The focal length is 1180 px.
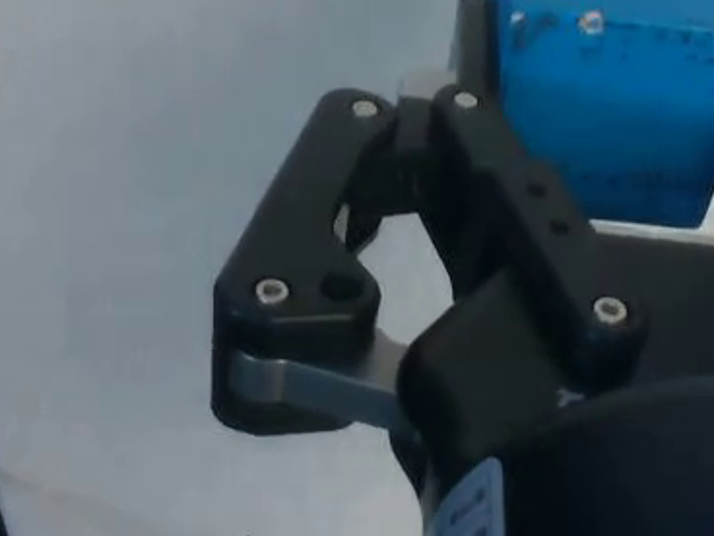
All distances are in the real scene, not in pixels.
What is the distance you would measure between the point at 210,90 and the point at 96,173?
0.061 m

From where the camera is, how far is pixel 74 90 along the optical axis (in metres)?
0.425

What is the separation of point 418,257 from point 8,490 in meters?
0.248

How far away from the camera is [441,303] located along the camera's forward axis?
47.3 centimetres

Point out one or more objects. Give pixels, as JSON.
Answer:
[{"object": "blue block", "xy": [625, 78]}]

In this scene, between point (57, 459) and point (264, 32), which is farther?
point (57, 459)

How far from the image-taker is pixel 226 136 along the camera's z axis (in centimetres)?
43.2

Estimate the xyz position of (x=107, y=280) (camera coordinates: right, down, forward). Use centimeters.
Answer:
(-10.0, 0.5, 48.5)

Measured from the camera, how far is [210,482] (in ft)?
1.855

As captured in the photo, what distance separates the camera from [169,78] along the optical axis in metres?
0.417

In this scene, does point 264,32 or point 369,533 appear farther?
point 369,533

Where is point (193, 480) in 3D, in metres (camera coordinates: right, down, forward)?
(-0.076, 0.099, 0.565)

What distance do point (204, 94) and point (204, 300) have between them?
10.0cm

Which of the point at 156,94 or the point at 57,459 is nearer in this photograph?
the point at 156,94

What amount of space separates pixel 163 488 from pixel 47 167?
187 mm

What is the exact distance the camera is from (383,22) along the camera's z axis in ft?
1.291

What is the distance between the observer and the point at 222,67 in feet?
1.351

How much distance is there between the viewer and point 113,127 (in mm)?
433
